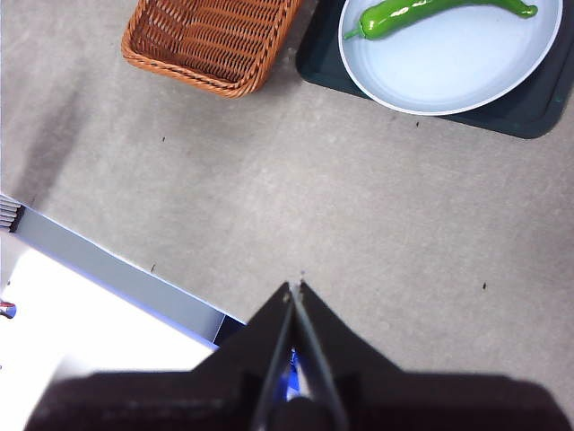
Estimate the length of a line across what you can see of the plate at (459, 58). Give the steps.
Actual span ≈ 18.0 cm
Opposite edges: (342, 57), (543, 57)
Span in pixels = 543 - 342 = 201 px
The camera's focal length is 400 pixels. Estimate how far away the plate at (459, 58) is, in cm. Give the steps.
Depth = focal length · actual span / span in pixels = 400 · 18.0 / 201 = 35.8 cm
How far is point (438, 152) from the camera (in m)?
0.39
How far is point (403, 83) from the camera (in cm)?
41.1
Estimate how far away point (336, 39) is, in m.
0.45
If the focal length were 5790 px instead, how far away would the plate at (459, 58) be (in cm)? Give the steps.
Depth = focal length · actual span / span in pixels = 5790 · 18.0 / 201 = 518.5 cm
